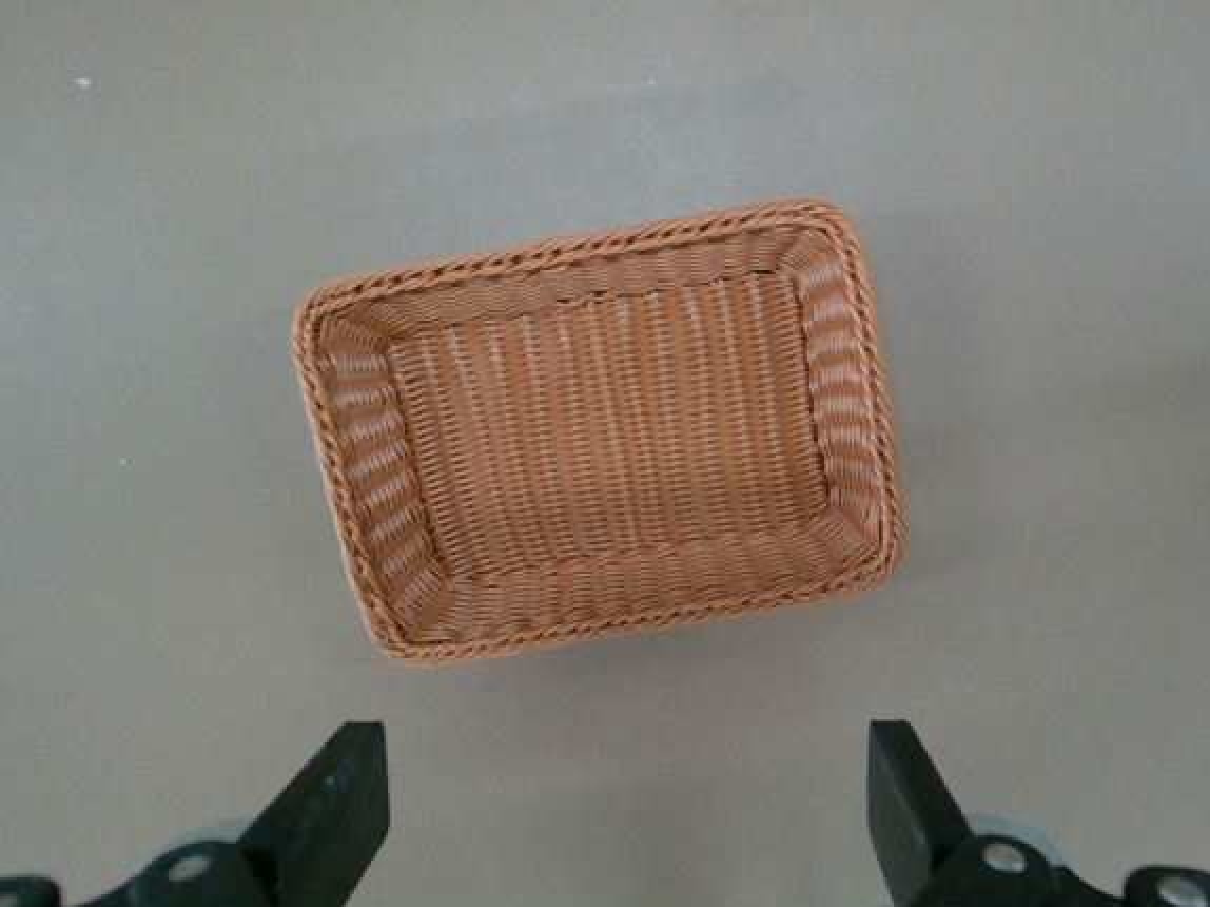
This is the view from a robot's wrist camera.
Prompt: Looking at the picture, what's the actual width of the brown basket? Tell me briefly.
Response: The brown basket: about 24.1cm.

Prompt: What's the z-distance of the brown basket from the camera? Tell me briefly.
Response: Maybe 54.4cm.

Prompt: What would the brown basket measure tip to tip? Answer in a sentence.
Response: I'd guess 33.8cm.

